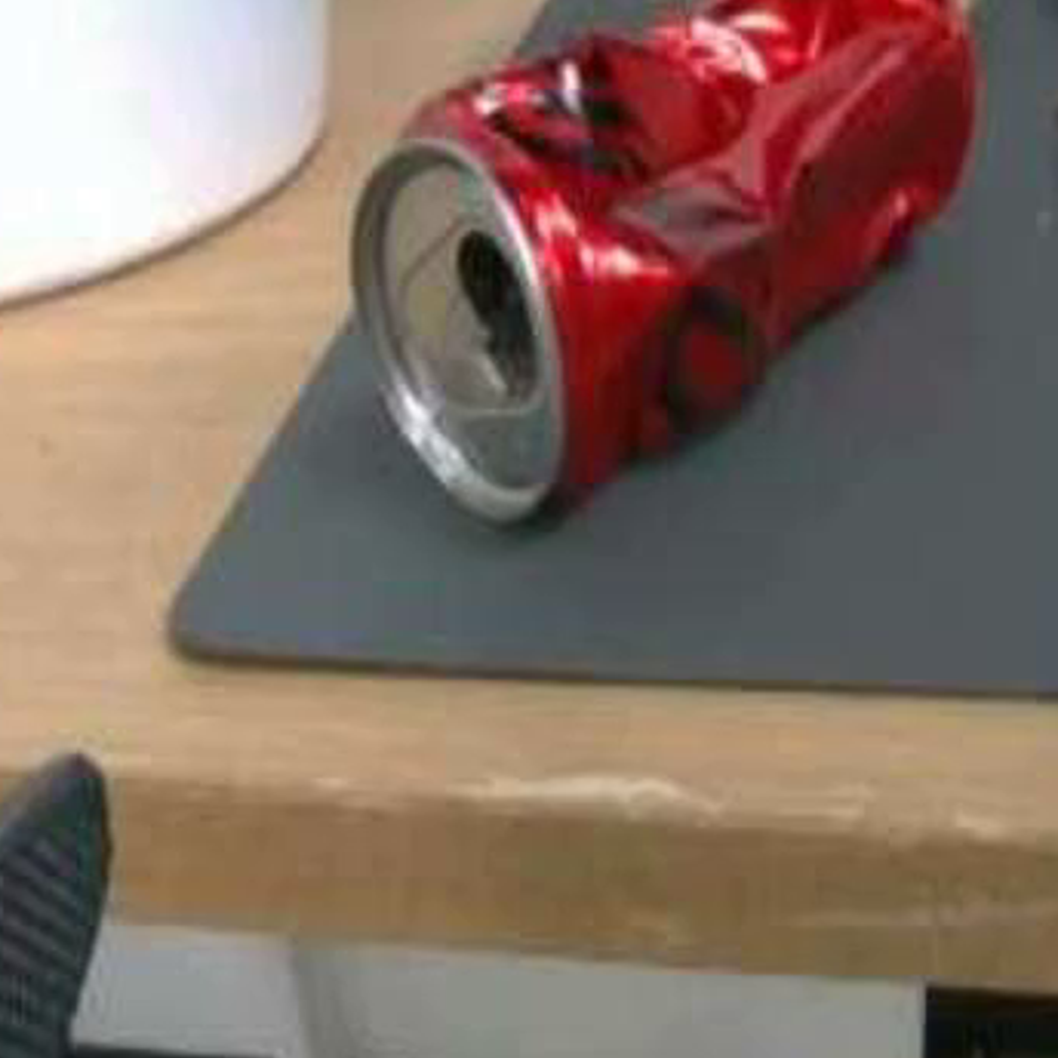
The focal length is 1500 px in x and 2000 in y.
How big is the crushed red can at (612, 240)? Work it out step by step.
True span ≈ 14.1 cm
Opposite edges: (369, 373), (974, 43)
Span in the image = √((974 - 369)² + (373 - 43)²) = 689 px
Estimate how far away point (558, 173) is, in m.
0.261
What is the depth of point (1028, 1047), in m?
1.208
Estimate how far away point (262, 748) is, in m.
0.249
